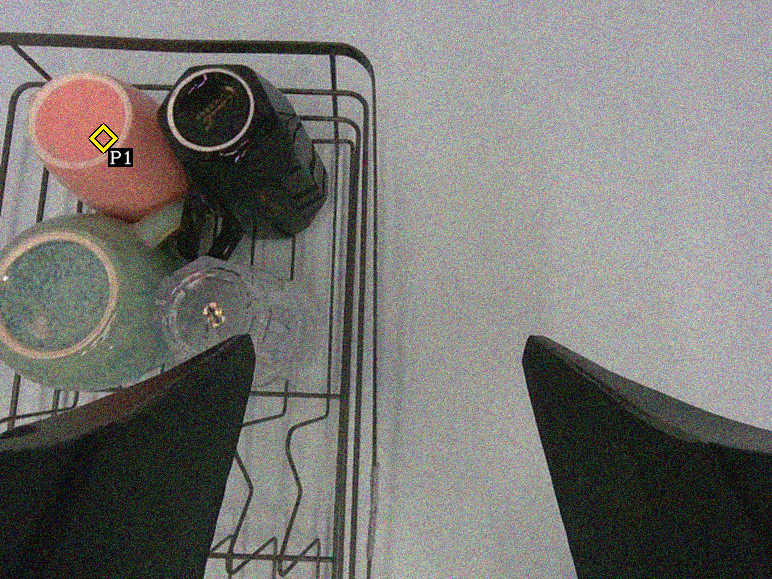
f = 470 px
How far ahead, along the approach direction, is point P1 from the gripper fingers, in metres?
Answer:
about 0.141 m
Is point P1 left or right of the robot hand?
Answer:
left
